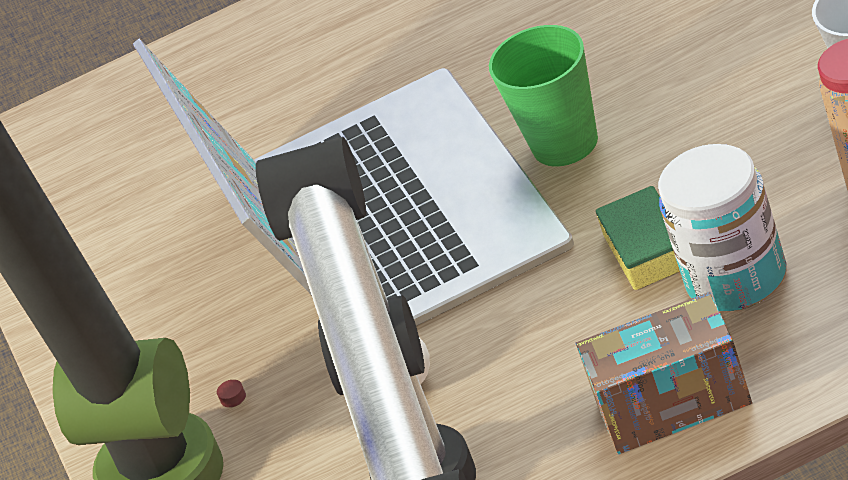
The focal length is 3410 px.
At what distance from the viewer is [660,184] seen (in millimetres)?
2860

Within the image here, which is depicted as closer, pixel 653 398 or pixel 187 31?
pixel 653 398

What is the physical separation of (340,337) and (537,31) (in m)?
0.66

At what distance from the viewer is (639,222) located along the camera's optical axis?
116.92 inches

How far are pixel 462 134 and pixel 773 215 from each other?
336mm

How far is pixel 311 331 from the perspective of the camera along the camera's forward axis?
9.958 ft

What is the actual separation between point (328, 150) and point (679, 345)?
0.35 m

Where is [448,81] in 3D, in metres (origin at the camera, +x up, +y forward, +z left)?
(0.150, 3.227, -0.023)

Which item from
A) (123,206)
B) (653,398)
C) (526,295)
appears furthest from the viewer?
(123,206)

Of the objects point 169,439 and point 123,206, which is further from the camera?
point 123,206

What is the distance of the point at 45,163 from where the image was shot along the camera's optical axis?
131.12 inches

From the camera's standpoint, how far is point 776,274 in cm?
289.1

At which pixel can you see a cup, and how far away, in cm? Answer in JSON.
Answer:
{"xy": [548, 92], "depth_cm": 303.5}

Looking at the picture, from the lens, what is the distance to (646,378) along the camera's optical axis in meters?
2.77

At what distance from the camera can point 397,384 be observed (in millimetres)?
2476

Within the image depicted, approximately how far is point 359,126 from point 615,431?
1.773 ft

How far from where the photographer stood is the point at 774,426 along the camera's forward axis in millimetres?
2786

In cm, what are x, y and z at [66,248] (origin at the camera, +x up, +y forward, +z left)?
(-0.7, 271.4, 28.4)

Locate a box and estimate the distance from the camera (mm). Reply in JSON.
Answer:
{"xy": [664, 372], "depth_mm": 2769}
